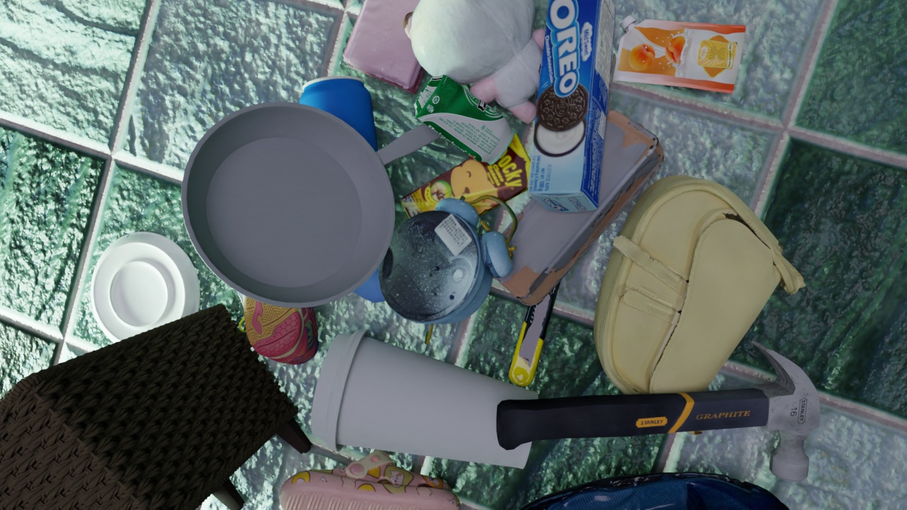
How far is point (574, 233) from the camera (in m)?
0.65
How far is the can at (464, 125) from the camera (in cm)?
66.6
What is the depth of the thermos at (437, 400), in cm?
69.5
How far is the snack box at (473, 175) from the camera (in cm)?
72.2
